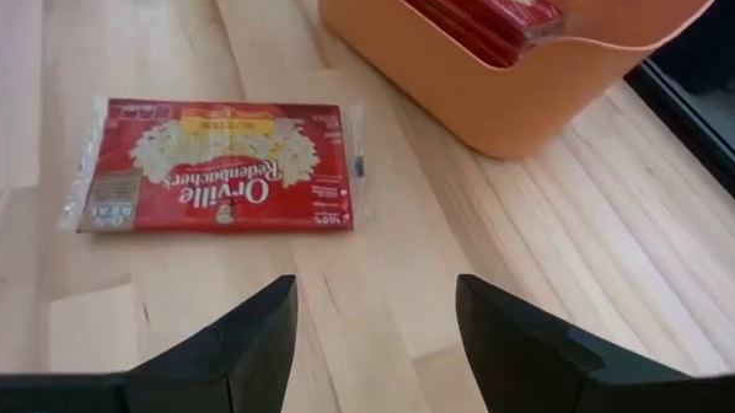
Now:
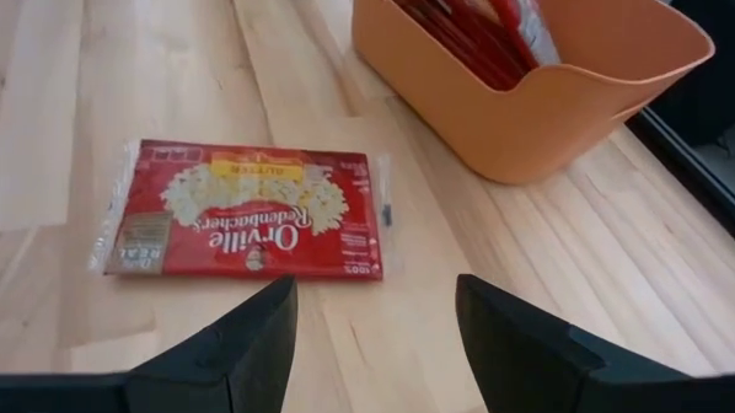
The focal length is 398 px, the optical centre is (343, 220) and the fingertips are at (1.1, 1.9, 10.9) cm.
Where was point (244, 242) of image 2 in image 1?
[215, 197]
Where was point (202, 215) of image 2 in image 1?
[172, 172]
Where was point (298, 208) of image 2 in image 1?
[268, 162]
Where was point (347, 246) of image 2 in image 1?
[317, 197]
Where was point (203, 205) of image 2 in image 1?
[173, 162]
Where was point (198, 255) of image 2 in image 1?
[169, 210]
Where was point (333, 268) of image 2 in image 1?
[304, 219]
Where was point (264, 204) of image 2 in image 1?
[235, 159]
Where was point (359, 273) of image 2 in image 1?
[329, 223]
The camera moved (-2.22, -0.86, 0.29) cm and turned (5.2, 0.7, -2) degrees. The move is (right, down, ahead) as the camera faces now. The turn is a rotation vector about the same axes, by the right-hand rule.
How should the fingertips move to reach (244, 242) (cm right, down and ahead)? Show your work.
In image 1: (215, 197)
Lens distortion: small
Corrected for the turn = (215, 197) rotated by (-5.2, -0.7, 2) degrees = (210, 229)
Shift in x = 210 - 244 = -34 px
Pixels from centre = 210 - 343 = -133 px
Depth = (focal length * move right - pixels from centre * move ahead) / shift = (398 * (-2.22) - (-133) * 0.29) / (-34) = (-883.56 - (-38.57)) / (-34) = -844.99 / (-34) = 24.9 cm
Right of the camera = (x - centre x) * depth / focal length = (244 - 343) * 24.9 / 398 = -6.2 cm
Down from the camera = (y - centre y) * depth / focal length = (242 - 220) * 24.9 / 398 = 1.4 cm
Offset = (right, down, depth) - fingertips = (-6.2, 1.4, 24.9) - (1.1, 1.9, 10.9) = (-7.3, -0.5, 14.0) cm
Is that point where the fingertips would close? no
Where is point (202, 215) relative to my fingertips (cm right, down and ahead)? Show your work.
In image 1: (172, 172)
Lens distortion: small
Corrected for the turn = (172, 172) rotated by (-5.2, -0.7, 2) degrees = (169, 202)
Shift in x = 169 - 202 = -33 px
Pixels from centre = 169 - 343 = -174 px
Depth = (focal length * move right - pixels from centre * move ahead) / shift = (398 * (-2.22) - (-174) * 0.29) / (-33) = (-883.56 - (-50.46)) / (-33) = -833.1 / (-33) = 25.2 cm
Right of the camera = (x - centre x) * depth / focal length = (202 - 343) * 25.2 / 398 = -8.9 cm
Down from the camera = (y - centre y) * depth / focal length = (215 - 220) * 25.2 / 398 = -0.3 cm
Offset = (right, down, depth) - fingertips = (-8.9, -0.3, 25.2) - (1.1, 1.9, 10.9) = (-10.0, -2.2, 14.3) cm
Is that point where the fingertips would close? no
